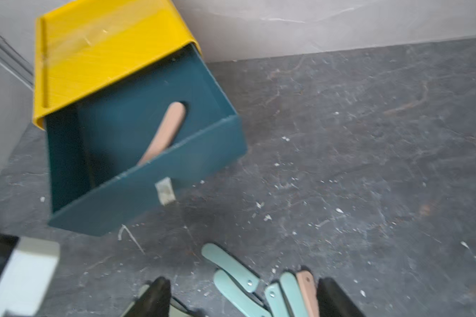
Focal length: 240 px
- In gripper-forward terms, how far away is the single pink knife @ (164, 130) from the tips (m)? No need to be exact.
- 0.20 m
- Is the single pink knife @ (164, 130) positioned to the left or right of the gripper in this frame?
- Left
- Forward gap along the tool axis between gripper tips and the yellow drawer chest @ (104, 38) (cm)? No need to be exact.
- 25 cm
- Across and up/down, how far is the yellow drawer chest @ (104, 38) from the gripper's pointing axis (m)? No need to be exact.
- Left 0.18 m, then up 0.07 m
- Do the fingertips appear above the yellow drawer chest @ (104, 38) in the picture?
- No
